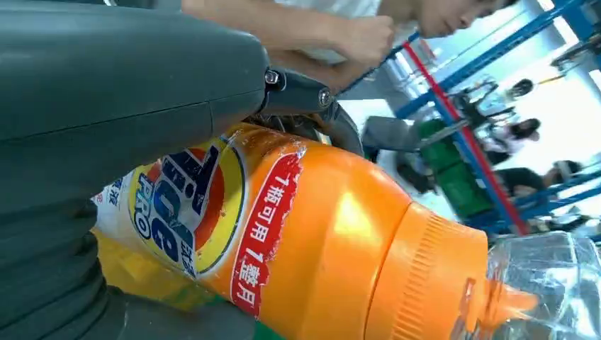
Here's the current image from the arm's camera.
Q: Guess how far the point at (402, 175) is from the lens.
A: 37.3 inches
